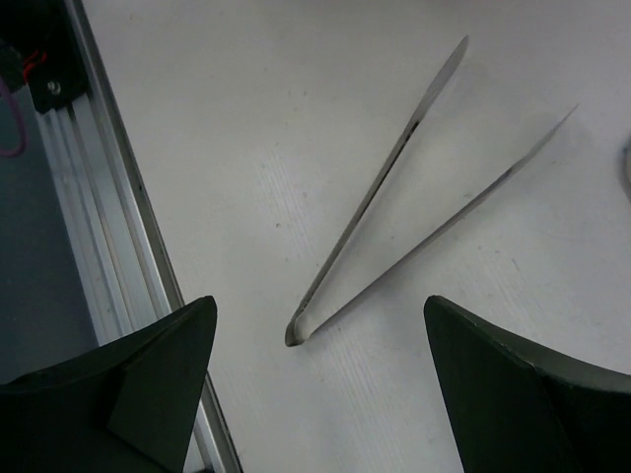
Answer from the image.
distance the aluminium rail at (108, 197) to the point at (351, 243) (centimetres): 26.4
camera range to the point at (421, 103) (centimetres): 32.3
3D distance between the point at (604, 79) and the point at (413, 447) (centimetres): 31.2
